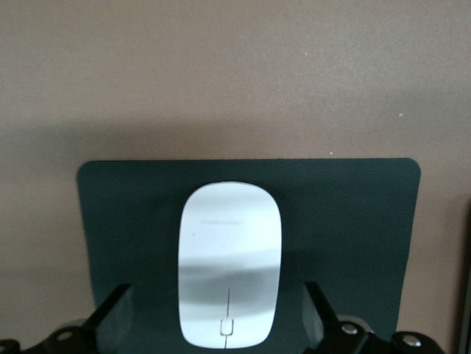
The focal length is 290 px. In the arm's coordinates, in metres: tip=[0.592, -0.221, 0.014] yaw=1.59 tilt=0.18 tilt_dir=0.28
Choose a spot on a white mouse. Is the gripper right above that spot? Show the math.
White mouse: at (230, 273)
Where the gripper would land: (219, 284)
Offset right in the image: about 0.007 m
Offset up in the image: about 0.007 m
Image right, in the arm's axes = (cos(yaw), sin(yaw)) = (cos(1.59), sin(1.59)) = (-0.019, 1.000)
Image up, in the arm's axes = (-sin(yaw), cos(yaw)) = (-1.000, -0.019)
Move = offset right * image right + offset up * image up = 0.007 * (-0.019, 1.000) + 0.007 * (-1.000, -0.019) = (-0.007, 0.007) m
Target = tip + move = (0.592, -0.221) + (-0.007, 0.007) = (0.585, -0.214) m
Length of the move = sqrt((-0.007)^2 + 0.007^2) = 0.010 m
Lined up (within 0.02 m)? 0.010 < 0.02, so yes
